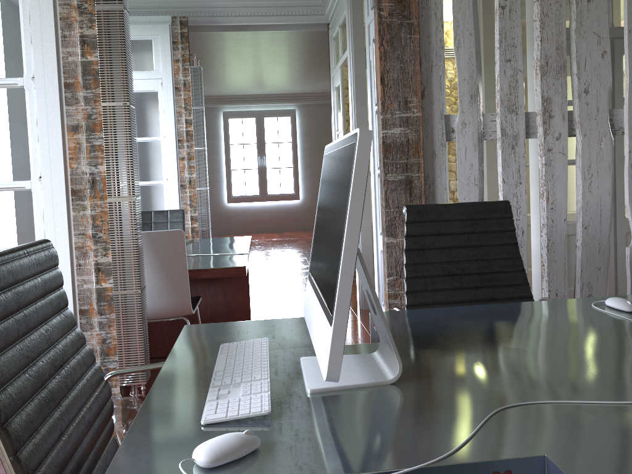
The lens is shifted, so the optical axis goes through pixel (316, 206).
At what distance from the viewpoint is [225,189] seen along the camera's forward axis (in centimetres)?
1194

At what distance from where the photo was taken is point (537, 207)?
396 cm

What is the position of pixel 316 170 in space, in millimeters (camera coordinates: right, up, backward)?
(21, 808, -12121)

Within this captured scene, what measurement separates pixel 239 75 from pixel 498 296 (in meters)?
8.26

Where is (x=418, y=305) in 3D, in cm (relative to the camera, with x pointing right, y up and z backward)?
(37, -36, -199)

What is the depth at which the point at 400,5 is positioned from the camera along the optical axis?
7.57ft

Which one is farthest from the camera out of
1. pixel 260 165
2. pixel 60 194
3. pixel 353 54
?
pixel 260 165

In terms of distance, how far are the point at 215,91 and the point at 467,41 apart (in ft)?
30.3

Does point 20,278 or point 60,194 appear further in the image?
point 60,194

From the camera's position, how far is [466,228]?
6.78ft

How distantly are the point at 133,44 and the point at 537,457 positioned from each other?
225 inches

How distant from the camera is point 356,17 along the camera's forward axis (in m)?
4.56

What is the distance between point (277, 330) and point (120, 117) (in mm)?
1285

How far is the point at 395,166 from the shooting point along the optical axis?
2.34 m

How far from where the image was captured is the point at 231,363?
1.19 meters

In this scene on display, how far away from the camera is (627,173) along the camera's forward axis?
2.49 metres

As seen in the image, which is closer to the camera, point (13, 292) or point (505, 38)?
point (13, 292)

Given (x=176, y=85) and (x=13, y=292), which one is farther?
(x=176, y=85)

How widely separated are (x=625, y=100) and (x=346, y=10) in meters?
2.69

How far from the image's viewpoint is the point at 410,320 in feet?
5.00

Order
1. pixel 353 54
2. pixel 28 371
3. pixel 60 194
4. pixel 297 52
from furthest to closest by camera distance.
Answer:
pixel 297 52 → pixel 353 54 → pixel 60 194 → pixel 28 371

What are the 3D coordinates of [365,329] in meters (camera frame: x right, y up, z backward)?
(0.37, -0.92, -4.09)

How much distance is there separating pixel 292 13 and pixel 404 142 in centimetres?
383
